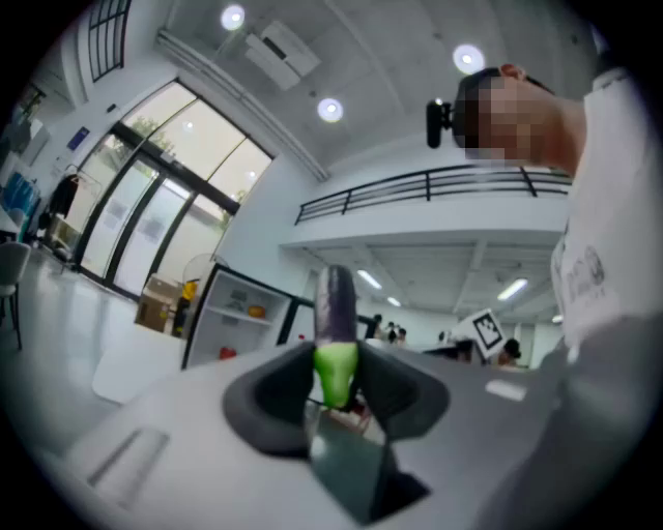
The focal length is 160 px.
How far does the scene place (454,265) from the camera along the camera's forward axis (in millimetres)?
2571

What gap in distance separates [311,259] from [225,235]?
2.272 metres

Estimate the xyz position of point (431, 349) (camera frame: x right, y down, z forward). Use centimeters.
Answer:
(13.5, 11.6, 17.7)

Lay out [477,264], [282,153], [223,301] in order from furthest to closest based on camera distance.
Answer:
[282,153]
[477,264]
[223,301]

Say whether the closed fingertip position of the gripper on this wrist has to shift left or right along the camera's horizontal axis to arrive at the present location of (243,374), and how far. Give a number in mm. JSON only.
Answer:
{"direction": "left", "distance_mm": 46}

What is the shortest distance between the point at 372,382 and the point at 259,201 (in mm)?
3899

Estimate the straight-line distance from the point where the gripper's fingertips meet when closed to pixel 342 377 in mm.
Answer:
30

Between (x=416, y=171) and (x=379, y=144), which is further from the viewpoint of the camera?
(x=379, y=144)

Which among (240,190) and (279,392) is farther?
(240,190)

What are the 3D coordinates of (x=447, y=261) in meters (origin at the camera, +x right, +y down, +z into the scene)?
(2.157, -0.060, 2.557)

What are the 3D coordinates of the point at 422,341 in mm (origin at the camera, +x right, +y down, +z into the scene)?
(3256, 2793, 4883)

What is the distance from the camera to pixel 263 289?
2.208 feet

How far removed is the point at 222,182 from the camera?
2.760 m

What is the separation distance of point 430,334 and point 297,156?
7216 millimetres

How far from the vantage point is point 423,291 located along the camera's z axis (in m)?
4.134

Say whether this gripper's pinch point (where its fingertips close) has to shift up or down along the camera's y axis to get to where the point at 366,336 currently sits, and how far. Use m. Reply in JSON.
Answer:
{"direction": "down", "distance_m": 0.266}

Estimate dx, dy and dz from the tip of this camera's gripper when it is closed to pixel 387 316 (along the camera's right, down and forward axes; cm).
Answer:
(225.1, 206.4, 588.0)

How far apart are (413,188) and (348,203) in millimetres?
1265

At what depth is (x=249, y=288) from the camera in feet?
2.655

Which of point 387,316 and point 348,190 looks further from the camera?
point 387,316

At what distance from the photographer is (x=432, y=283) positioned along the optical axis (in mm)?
3516

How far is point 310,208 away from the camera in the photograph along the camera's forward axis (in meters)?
3.826

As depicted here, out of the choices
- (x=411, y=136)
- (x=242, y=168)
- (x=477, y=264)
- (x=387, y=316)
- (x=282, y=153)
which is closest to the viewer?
(x=477, y=264)

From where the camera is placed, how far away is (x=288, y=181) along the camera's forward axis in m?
3.760

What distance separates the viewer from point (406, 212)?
1.922 metres

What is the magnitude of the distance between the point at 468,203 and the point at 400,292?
3641 millimetres

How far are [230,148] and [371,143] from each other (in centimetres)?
341.7
